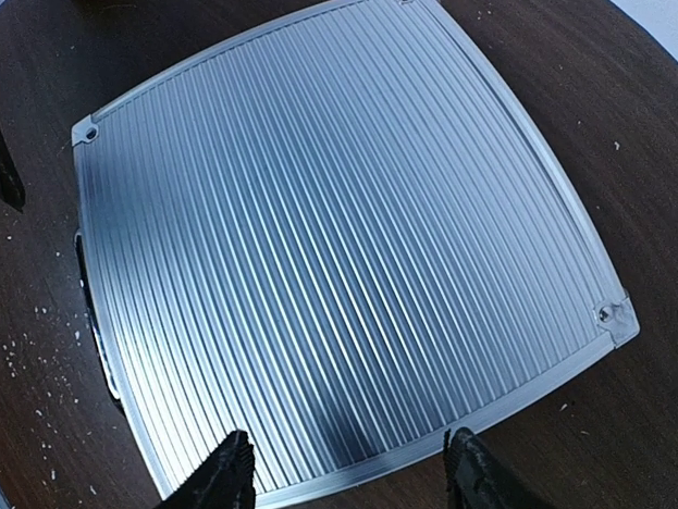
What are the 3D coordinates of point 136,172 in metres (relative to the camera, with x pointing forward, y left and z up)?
(0.145, 0.090, 0.036)

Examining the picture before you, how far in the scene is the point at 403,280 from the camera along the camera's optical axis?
12.5 cm

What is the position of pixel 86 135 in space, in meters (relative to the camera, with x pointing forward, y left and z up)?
(0.153, 0.130, 0.061)

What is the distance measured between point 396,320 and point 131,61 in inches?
11.37

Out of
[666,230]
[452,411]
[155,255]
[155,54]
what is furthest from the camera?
[155,54]

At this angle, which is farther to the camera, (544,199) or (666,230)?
(666,230)

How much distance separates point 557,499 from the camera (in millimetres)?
152

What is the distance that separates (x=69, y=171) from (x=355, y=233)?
23.8cm

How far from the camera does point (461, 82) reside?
0.460 ft

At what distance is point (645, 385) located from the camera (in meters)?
0.160

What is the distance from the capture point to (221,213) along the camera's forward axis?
13.6 centimetres

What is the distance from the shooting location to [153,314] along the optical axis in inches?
5.09

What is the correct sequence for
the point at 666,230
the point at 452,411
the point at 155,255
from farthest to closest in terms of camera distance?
the point at 666,230
the point at 155,255
the point at 452,411

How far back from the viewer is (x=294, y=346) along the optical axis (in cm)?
12.3

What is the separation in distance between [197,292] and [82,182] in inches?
3.49

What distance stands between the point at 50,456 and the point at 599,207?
15.92 inches

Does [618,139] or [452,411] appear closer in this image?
[452,411]

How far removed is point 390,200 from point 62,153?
0.867 ft

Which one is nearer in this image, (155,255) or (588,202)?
(155,255)

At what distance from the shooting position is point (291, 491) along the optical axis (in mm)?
111

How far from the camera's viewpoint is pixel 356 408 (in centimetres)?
11.6

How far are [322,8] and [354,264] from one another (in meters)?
0.132

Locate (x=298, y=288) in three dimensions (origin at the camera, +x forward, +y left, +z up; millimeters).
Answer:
(127, 14, -12)
